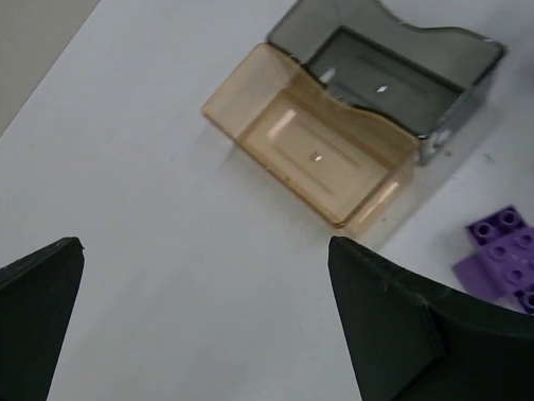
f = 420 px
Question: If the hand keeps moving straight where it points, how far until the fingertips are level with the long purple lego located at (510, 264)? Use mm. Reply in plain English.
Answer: The remaining forward travel before the fingers are even with the long purple lego located at (510, 264) is 45 millimeters.

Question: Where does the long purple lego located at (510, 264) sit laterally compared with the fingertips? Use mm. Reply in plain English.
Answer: Taken left-right from the claw, the long purple lego located at (510, 264) is located 184 millimeters to the right.

